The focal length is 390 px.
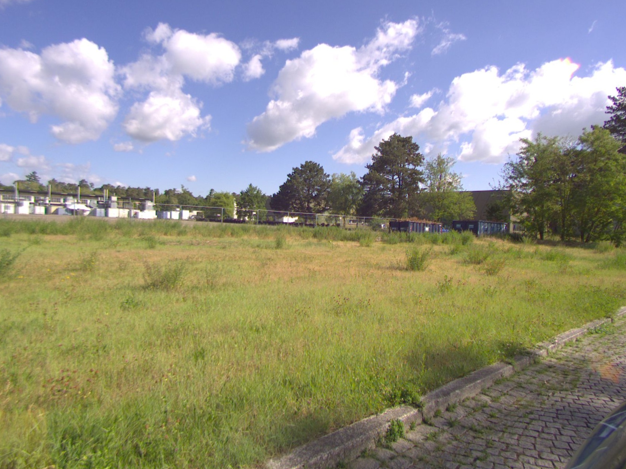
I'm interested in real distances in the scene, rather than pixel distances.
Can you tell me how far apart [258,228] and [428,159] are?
2065 inches

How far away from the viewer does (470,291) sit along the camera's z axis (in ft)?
27.9

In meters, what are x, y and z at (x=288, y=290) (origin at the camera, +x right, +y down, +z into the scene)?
(-0.48, 1.07, 7.71)

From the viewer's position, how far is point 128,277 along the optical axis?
28.1 ft

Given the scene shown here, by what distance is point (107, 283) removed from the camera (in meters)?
7.66

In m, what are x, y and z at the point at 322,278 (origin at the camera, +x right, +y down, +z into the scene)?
(0.23, 1.07, 9.96)

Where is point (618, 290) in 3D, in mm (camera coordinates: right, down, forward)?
(7122, 1250, 9377)

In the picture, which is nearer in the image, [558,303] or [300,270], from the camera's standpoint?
[558,303]

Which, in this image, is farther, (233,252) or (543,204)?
(543,204)

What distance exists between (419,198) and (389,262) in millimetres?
59492

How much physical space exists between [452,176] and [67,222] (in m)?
62.8

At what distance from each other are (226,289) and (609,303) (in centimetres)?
733

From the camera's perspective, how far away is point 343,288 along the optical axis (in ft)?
26.6

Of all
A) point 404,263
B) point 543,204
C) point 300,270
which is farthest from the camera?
point 543,204

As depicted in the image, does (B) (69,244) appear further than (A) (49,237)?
No

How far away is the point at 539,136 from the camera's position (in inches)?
1466

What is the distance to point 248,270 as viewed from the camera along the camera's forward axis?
412 inches

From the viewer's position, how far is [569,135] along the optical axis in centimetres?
3548

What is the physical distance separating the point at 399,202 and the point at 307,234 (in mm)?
47956

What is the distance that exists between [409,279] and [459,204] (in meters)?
65.2

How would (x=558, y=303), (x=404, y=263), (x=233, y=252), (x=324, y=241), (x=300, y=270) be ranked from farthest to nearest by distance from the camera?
(x=324, y=241)
(x=233, y=252)
(x=404, y=263)
(x=300, y=270)
(x=558, y=303)

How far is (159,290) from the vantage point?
7.13m

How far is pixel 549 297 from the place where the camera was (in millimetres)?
7880
